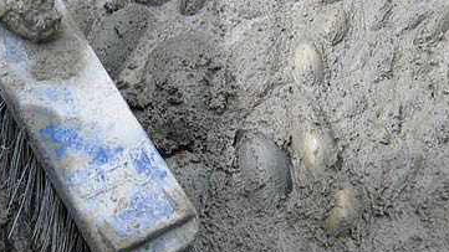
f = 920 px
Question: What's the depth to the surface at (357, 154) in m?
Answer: 0.411

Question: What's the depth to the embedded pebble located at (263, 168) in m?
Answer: 0.412

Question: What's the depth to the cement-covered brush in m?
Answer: 0.373

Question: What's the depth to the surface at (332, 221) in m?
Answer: 0.396

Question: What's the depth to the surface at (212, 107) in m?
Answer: 0.438

